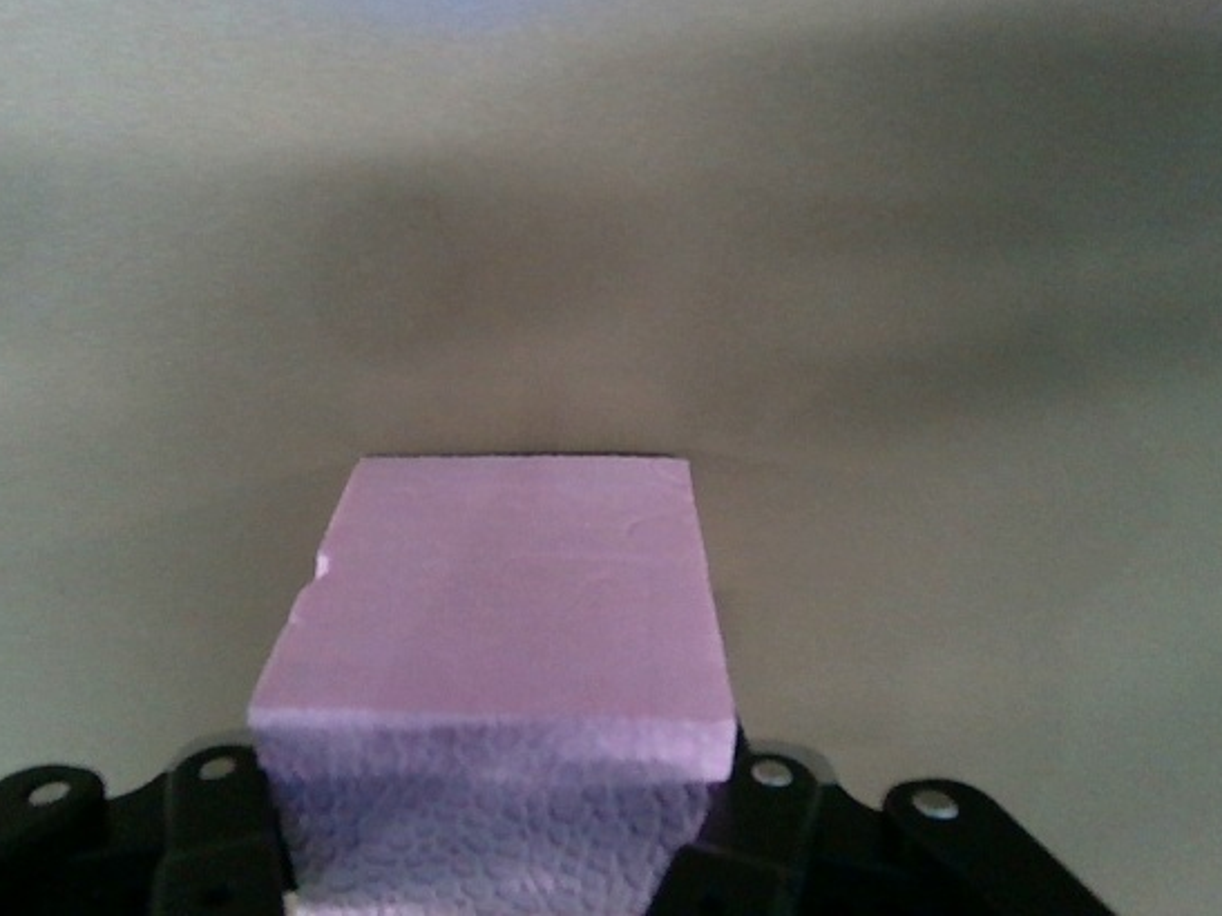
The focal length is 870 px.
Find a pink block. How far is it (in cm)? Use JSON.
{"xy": [492, 702], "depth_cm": 10.6}
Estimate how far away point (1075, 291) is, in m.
0.15
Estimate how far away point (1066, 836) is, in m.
0.21
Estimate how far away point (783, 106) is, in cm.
13.3
